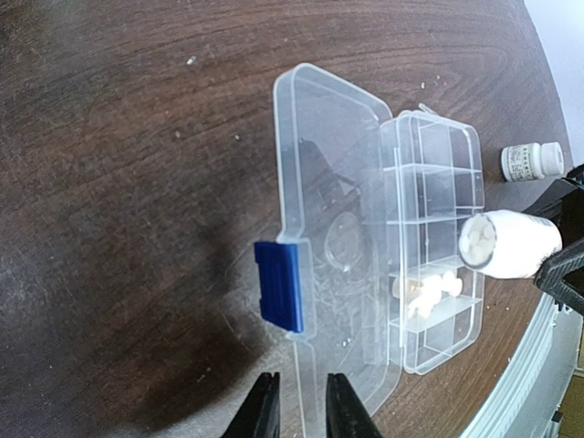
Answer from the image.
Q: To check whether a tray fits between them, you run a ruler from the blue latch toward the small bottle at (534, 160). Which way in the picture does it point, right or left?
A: right
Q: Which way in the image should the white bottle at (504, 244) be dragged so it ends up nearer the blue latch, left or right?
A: left
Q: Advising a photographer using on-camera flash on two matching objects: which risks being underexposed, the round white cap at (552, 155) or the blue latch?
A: the round white cap
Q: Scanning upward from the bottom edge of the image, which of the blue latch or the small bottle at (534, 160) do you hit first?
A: the blue latch
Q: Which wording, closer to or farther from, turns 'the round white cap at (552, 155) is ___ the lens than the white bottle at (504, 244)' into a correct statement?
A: farther from
